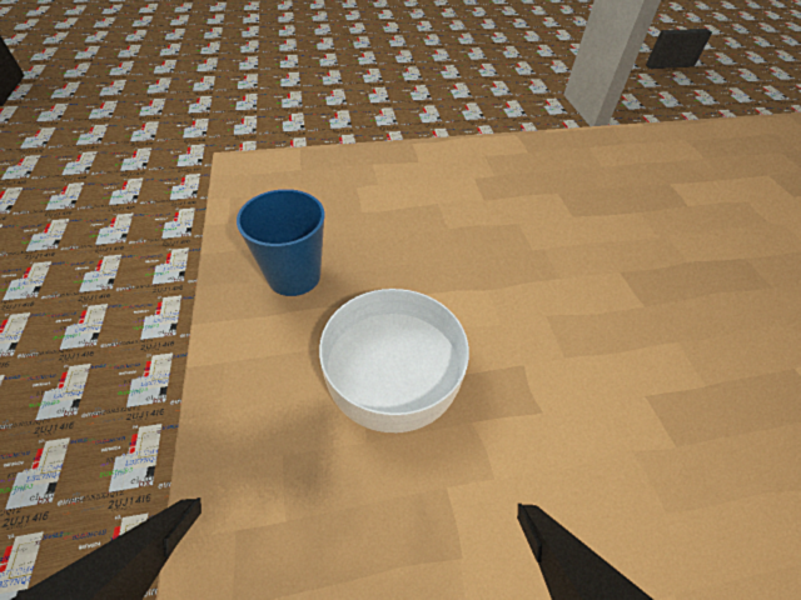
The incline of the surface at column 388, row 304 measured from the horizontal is 87 deg.
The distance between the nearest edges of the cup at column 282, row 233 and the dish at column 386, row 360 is 58 millimeters.
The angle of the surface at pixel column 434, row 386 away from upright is 90 deg.
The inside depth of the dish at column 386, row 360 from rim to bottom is 35 millimeters.
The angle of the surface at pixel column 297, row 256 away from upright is 8 deg.
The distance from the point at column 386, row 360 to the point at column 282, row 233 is 179 millimeters.
